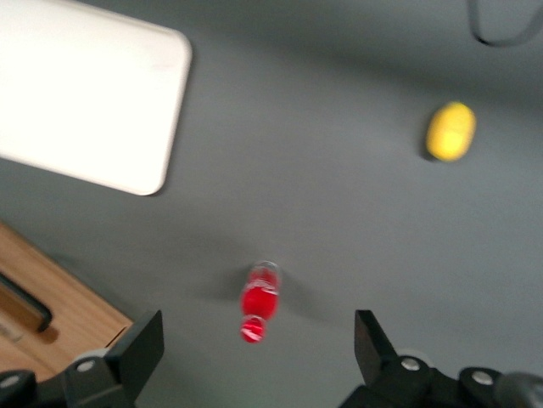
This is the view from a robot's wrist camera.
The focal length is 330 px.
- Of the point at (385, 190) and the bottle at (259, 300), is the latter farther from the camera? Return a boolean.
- false
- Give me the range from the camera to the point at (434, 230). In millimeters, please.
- 559 mm
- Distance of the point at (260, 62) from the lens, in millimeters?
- 518 mm
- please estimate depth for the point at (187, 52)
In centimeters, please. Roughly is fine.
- 52 cm
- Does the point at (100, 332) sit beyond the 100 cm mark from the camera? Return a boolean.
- false
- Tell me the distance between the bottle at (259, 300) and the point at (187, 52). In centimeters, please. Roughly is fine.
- 40 cm
